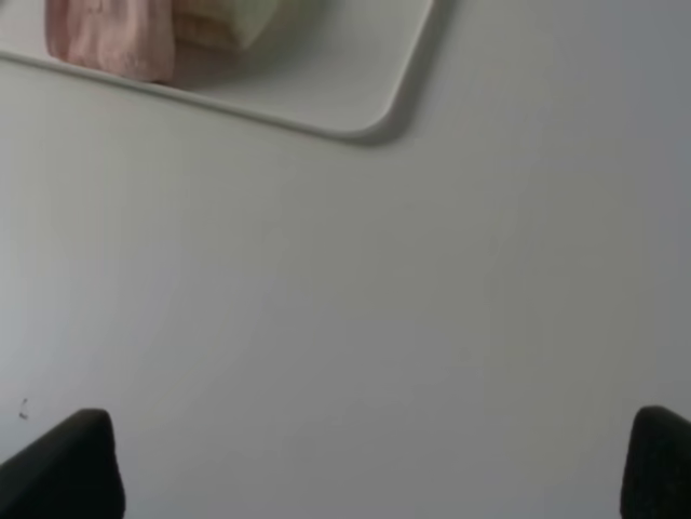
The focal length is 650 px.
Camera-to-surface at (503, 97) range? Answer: 45.5 centimetres
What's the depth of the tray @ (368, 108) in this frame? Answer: 45.6 centimetres
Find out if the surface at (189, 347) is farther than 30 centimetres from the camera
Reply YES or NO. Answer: YES
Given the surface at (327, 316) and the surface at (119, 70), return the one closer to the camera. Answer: the surface at (327, 316)
